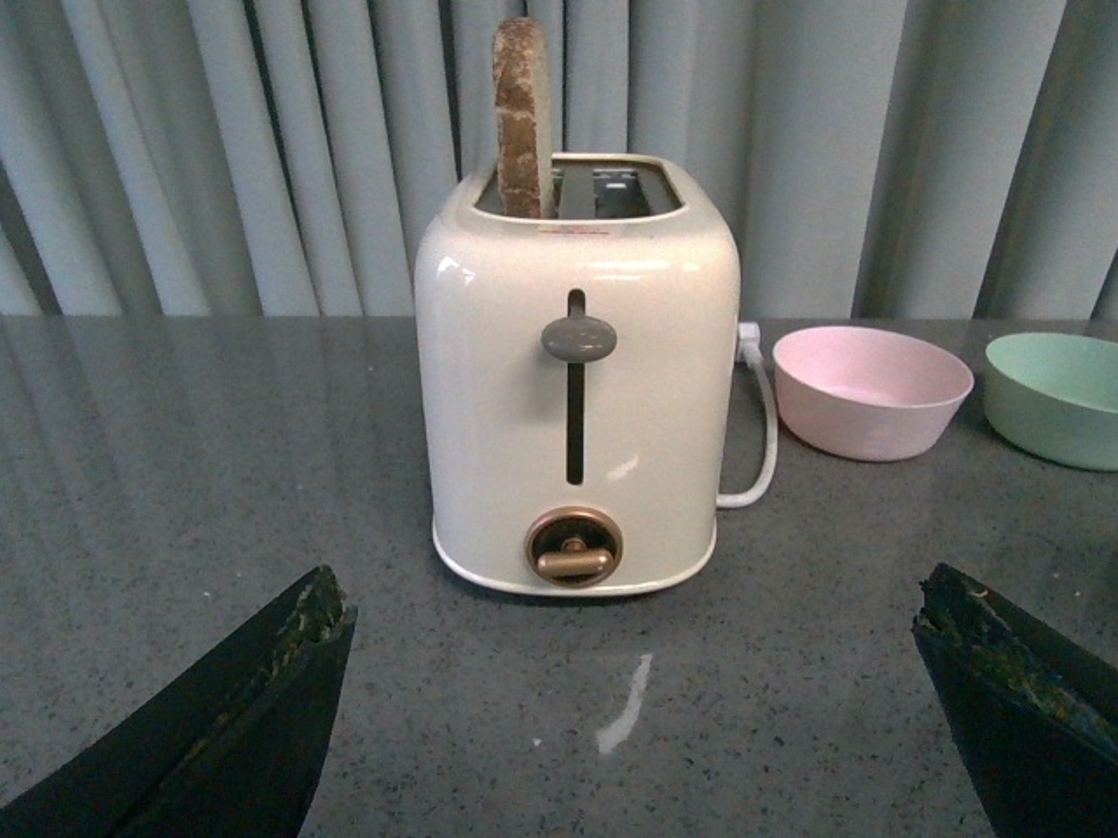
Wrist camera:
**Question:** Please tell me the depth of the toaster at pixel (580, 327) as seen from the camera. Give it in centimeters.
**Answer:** I'd say 21.9cm.

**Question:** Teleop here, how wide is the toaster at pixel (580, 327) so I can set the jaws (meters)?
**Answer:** Just about 0.116m.

